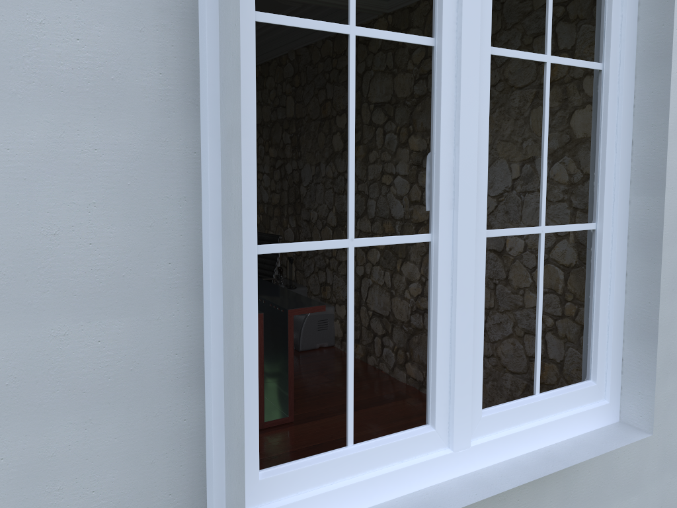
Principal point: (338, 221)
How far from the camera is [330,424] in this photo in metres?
3.69

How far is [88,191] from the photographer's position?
51.1 inches

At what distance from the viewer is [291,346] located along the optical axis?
3.67 m

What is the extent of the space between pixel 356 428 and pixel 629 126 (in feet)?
8.01

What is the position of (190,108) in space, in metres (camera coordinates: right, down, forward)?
(-0.35, -0.27, 1.40)

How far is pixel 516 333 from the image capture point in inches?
136

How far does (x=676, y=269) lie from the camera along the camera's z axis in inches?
98.4

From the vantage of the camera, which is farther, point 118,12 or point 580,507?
point 580,507

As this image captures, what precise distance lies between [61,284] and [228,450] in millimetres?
528

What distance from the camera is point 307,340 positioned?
5183 millimetres

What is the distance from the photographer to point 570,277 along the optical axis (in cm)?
310

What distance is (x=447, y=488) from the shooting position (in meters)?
1.68

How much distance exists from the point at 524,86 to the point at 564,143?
0.44m

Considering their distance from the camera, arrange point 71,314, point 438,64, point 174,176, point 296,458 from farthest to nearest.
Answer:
point 296,458 > point 438,64 > point 174,176 > point 71,314

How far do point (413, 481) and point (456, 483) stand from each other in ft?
0.47

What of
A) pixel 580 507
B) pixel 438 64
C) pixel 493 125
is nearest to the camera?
pixel 438 64

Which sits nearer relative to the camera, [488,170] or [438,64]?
[438,64]

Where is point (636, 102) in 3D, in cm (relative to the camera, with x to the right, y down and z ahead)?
(104, -41, 203)

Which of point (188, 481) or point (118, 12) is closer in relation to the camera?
point (118, 12)

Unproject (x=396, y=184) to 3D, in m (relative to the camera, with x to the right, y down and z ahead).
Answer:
(0.44, -0.27, 4.41)

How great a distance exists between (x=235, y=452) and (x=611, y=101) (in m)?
1.64

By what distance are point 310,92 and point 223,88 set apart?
172 inches

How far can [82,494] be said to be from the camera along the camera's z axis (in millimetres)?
1340
